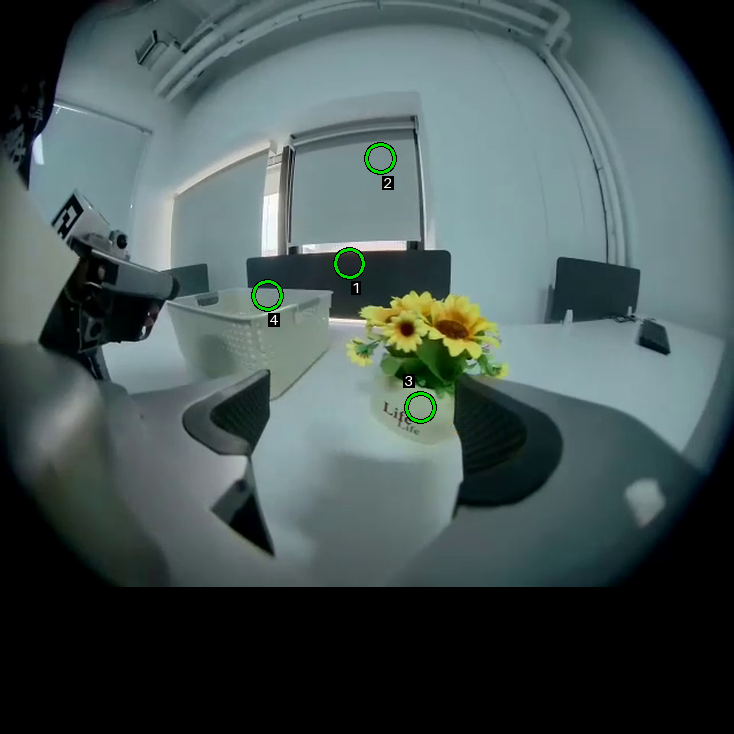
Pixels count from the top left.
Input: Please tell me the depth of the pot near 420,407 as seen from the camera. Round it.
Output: 6 inches
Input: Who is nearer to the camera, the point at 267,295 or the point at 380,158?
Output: The point at 267,295
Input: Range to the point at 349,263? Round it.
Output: 22 inches
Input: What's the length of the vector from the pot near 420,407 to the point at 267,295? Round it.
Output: 19 inches
